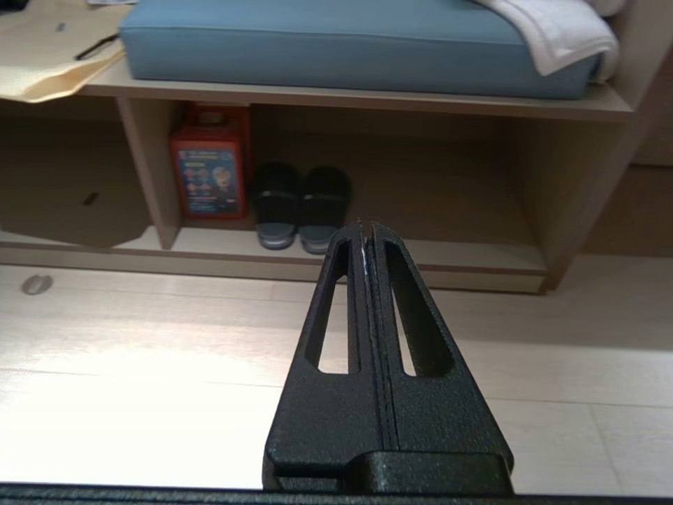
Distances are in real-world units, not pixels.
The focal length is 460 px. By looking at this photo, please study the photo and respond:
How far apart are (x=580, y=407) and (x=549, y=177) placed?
45.8 centimetres

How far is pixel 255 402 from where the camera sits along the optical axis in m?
0.79

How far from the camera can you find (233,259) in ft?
3.10

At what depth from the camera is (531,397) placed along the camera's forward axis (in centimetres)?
82.5

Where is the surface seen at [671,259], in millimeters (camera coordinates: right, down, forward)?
(794, 16, 1091)

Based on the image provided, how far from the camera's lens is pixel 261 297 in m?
0.95

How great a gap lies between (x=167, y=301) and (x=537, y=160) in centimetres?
85.7

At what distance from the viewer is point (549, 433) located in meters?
0.78

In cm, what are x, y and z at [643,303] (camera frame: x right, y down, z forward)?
(66.3, 11.0, 99.1)

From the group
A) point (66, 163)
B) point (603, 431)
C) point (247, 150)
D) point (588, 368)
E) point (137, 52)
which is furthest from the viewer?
point (66, 163)

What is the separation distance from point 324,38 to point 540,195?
1.962 feet

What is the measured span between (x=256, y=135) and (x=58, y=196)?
0.51 meters

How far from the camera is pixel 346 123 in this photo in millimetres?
1259

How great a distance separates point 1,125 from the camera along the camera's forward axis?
1.24 meters

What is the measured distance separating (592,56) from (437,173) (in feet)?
1.69

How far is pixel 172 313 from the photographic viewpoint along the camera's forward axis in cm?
91.3

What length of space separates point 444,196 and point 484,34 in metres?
0.47

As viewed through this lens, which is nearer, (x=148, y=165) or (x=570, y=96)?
(x=570, y=96)

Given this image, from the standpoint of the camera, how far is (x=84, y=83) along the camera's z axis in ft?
2.25

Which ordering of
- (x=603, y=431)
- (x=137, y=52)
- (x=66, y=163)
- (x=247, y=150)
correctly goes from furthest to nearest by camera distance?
1. (x=66, y=163)
2. (x=247, y=150)
3. (x=603, y=431)
4. (x=137, y=52)

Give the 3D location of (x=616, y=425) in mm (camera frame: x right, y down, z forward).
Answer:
(486, 300, 794)

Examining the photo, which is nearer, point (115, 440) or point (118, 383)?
point (115, 440)
